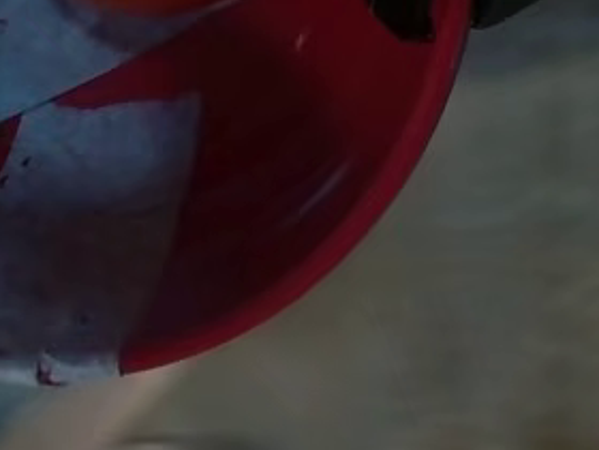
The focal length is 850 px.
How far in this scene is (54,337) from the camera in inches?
4.99

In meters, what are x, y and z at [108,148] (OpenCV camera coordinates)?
(-0.034, -0.014, 0.151)

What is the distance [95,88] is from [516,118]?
0.081 metres

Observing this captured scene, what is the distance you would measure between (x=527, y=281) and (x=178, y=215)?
83mm

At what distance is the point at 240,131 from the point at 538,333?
0.293 feet

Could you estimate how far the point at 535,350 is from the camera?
0.634 feet

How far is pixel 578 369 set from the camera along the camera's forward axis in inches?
7.46

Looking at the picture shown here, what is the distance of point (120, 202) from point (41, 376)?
3.4 centimetres

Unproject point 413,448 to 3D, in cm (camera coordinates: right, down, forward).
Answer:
(3.1, 5.9, 23.1)

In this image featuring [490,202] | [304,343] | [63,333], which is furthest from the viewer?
[304,343]

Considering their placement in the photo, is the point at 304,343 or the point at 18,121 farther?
the point at 304,343

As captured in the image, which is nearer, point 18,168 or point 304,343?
point 18,168

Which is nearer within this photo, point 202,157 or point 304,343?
point 202,157

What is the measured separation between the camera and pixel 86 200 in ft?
0.484

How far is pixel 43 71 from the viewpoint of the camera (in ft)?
0.493

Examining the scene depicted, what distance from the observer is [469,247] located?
0.613 ft

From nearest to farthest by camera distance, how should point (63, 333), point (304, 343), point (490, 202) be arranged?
point (63, 333), point (490, 202), point (304, 343)

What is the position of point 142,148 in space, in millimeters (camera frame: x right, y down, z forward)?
(-27, -14, 149)

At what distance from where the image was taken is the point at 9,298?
133 millimetres

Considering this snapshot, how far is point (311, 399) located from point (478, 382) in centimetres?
5.4

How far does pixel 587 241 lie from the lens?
0.171m

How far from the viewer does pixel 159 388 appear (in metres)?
0.271

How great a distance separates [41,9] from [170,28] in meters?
0.022
